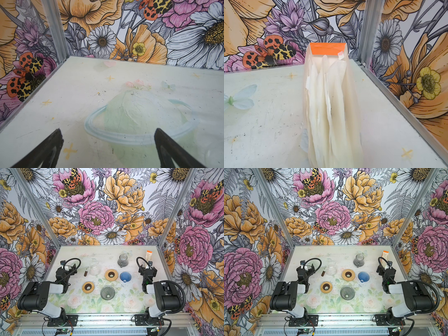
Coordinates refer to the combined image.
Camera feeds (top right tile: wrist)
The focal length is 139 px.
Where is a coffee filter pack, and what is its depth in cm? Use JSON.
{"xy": [332, 120], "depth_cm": 15.8}
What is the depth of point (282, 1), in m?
0.350
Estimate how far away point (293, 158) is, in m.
0.211
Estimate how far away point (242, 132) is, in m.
0.240
